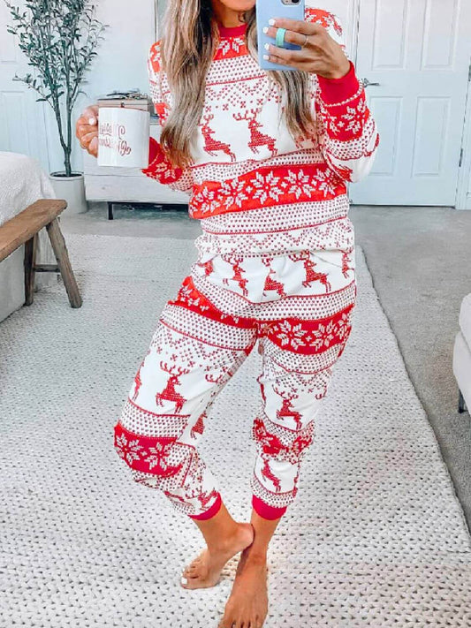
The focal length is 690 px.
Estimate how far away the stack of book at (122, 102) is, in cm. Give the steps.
Edges: (97, 99), (153, 108)
True span ≈ 34.8 cm
Apparent span = √((153 − 97)² + (108 − 99)²) = 57 px
Depth = focal length × true span ÷ apparent span = 690 × 34.8 ÷ 57 = 421.3 cm
